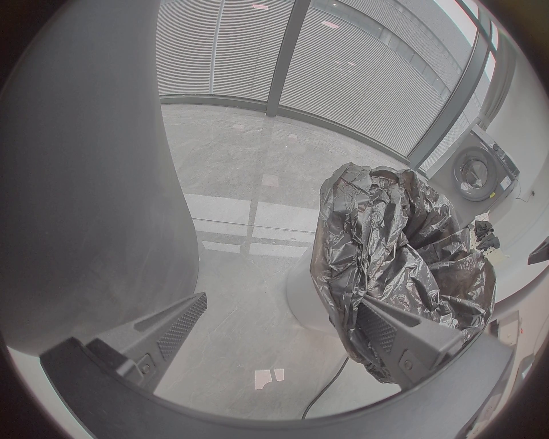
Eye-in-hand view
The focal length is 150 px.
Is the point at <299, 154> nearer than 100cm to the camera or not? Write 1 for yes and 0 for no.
1

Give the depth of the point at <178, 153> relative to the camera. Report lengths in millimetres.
453mm

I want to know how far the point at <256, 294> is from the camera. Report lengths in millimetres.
271mm

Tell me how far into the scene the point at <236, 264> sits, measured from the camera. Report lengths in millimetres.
297mm

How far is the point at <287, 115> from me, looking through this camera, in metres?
0.869m

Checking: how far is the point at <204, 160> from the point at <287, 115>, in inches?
28.7in

